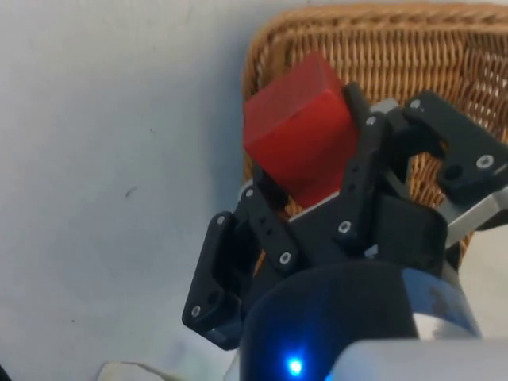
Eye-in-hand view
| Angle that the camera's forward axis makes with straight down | 39 degrees |
